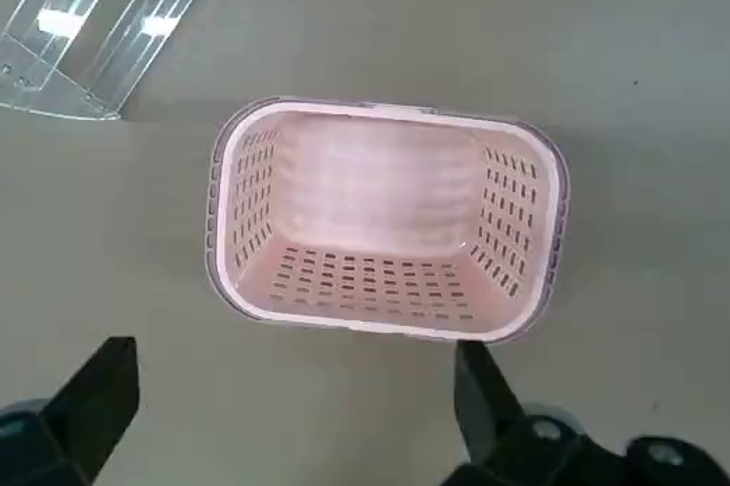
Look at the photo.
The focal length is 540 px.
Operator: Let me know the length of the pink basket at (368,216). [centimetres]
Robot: 29.8
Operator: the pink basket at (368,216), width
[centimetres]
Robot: 19.8
